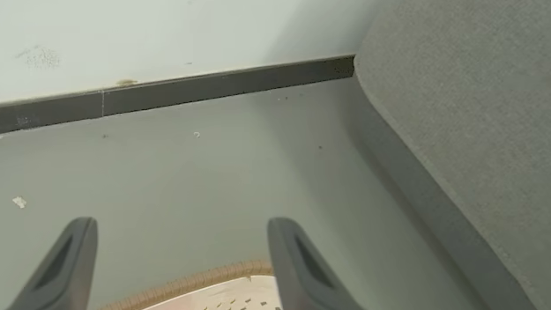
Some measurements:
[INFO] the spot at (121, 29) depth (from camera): 0.463 meters
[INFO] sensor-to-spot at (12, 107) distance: 0.465 meters
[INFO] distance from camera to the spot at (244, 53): 0.596 meters
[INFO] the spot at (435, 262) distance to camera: 0.553 meters
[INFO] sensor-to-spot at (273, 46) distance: 0.616 meters
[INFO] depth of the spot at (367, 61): 0.542 meters
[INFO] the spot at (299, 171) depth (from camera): 0.583 meters
